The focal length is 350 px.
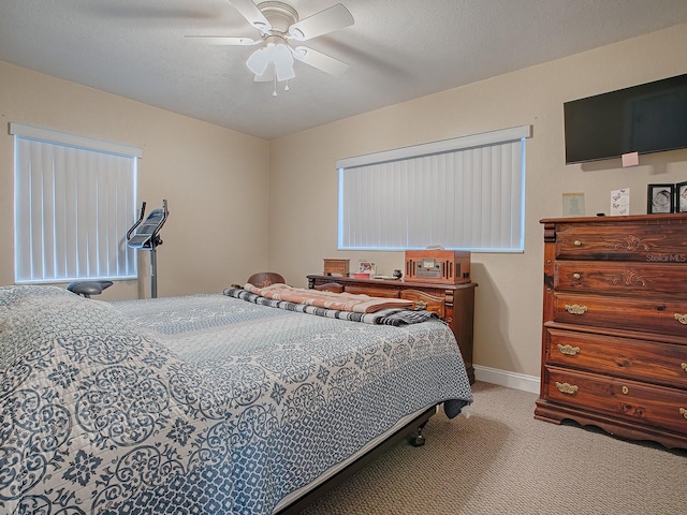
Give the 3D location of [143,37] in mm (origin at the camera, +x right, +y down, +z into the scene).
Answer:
(-1379, -1519, 2412)

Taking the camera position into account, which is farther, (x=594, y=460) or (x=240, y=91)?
(x=240, y=91)

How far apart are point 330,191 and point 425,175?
1.22 m

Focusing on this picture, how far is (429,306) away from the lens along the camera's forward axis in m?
2.85

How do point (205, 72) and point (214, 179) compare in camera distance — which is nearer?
point (205, 72)

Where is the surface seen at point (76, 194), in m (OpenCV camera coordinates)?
(-2.45, -0.58, 3.21)

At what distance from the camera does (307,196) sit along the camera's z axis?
4406 millimetres

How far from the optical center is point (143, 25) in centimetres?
229

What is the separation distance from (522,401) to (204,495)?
2494mm

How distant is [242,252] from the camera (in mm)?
4547

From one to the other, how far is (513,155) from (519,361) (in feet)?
5.62

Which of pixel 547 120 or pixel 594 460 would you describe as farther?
pixel 547 120

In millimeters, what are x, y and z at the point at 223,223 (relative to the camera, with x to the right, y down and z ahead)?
(-1476, -417, 4320)

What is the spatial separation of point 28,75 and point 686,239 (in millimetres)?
4742

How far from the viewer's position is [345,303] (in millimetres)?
2039

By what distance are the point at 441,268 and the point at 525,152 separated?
116 centimetres

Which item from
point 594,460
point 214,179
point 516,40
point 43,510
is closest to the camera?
point 43,510

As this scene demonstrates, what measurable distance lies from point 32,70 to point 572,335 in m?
4.53

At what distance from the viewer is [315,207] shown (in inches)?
171

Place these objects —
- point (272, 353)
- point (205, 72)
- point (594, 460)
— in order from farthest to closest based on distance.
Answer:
1. point (205, 72)
2. point (594, 460)
3. point (272, 353)

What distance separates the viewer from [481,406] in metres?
2.53

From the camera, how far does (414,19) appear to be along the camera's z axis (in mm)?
2219

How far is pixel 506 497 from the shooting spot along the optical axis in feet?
5.08
